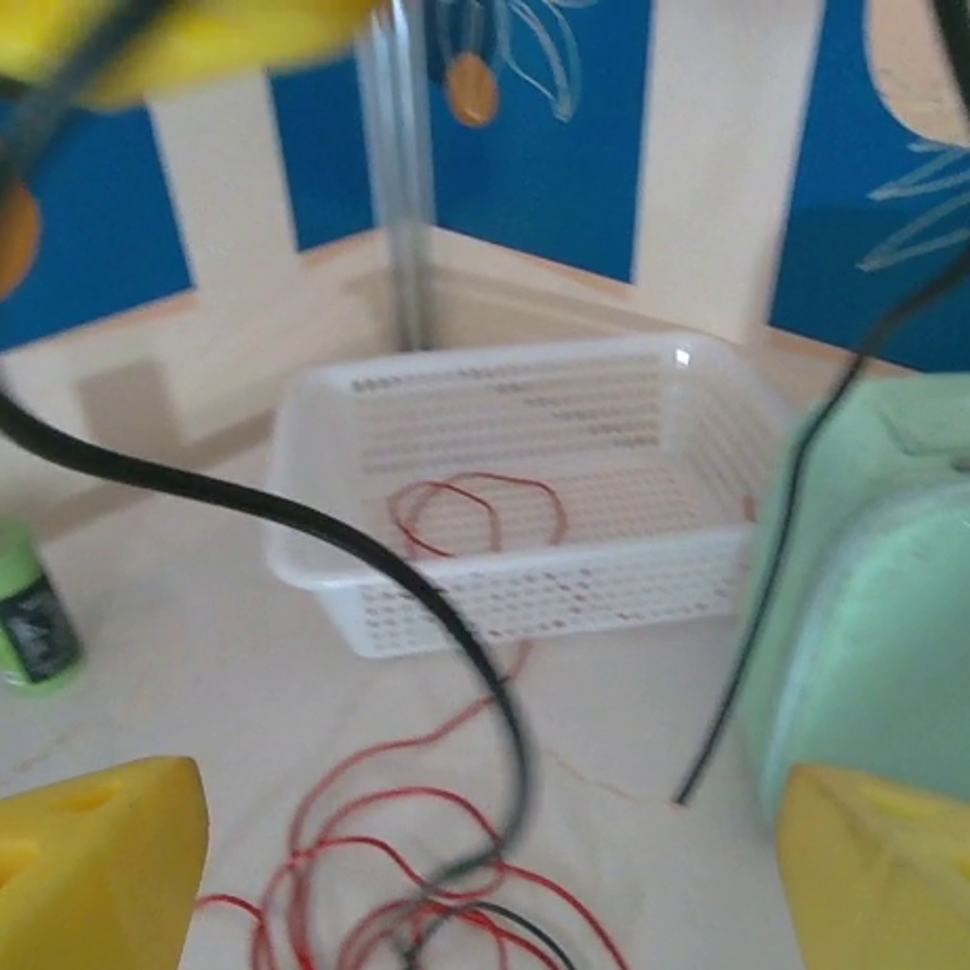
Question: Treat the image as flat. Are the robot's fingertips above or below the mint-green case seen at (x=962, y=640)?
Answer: below

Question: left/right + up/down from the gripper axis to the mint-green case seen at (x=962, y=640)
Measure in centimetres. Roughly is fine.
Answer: 19 right / 12 down

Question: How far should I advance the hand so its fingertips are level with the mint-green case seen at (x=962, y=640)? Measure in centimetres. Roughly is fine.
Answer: 20

